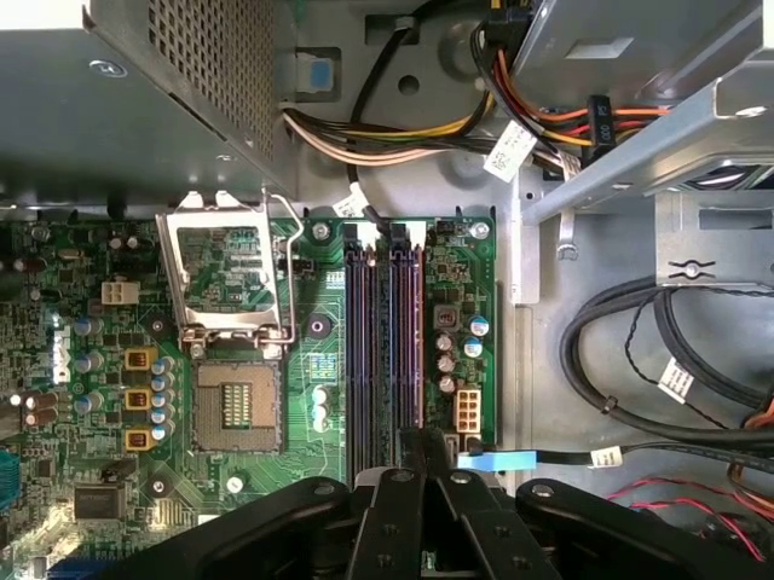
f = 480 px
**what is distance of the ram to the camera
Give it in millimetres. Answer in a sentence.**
The distance between the lens and the ram is 210 millimeters.

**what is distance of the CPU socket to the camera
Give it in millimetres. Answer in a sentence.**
The distance between the lens and the CPU socket is 220 millimeters.

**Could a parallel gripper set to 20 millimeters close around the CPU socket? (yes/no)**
no

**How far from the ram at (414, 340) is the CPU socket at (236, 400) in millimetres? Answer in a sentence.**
The ram lies at a distance from the CPU socket of about 87 millimeters.

